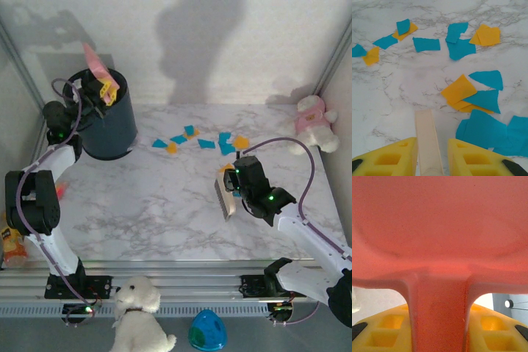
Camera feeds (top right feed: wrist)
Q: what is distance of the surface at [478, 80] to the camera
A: approx. 11.7 inches
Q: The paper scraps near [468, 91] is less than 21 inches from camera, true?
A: yes
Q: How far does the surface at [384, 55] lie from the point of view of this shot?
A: approx. 14.2 inches
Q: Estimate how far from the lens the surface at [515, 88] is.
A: approx. 11.0 inches
